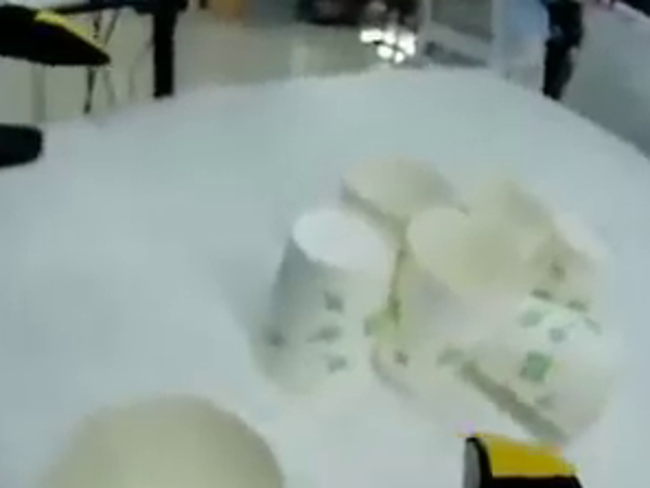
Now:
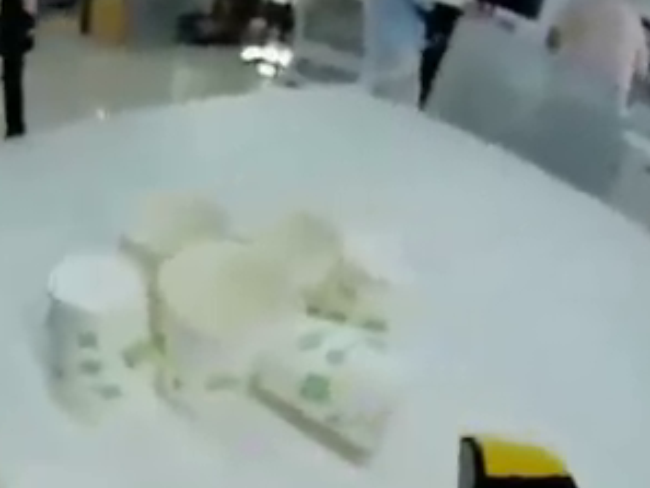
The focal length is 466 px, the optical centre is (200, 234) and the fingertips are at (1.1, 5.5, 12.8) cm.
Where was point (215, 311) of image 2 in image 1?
[465, 277]
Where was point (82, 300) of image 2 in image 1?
[332, 259]
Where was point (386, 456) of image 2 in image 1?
[588, 444]
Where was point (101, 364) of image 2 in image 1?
[342, 330]
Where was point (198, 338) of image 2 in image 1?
[443, 306]
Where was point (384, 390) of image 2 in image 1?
[598, 375]
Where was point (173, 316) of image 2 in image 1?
[427, 280]
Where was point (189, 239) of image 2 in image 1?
[420, 202]
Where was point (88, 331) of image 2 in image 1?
[336, 293]
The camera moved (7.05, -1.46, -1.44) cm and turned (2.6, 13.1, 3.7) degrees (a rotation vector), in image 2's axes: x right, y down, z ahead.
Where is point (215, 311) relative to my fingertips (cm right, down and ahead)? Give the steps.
Match in image 1: (465, 277)
Lens distortion: too large to triangulate
Depth by eye ≈ 22.5 cm
Right of the camera = (x - centre x) · depth / focal length = (215 - 200) · 22.5 / 466 = 0.7 cm
Down from the camera = (y - centre y) · depth / focal length = (311 - 234) · 22.5 / 466 = 3.7 cm
From the fingertips = (right, down, depth) - fingertips = (0.7, 3.7, 22.5) - (1.1, 5.5, 12.8) = (-0.4, -1.8, 9.7) cm
Between the fingers? no
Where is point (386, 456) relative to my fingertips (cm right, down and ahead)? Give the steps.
Match in image 1: (588, 444)
Lens distortion: too large to triangulate
Depth by eye ≈ 24.4 cm
Right of the camera ≈ 11.3 cm
Down from the camera ≈ 13.5 cm
From the fingertips = (right, down, depth) - fingertips = (11.3, 13.5, 24.4) - (1.1, 5.5, 12.8) = (10.2, 8.0, 11.6) cm
Between the fingers? no
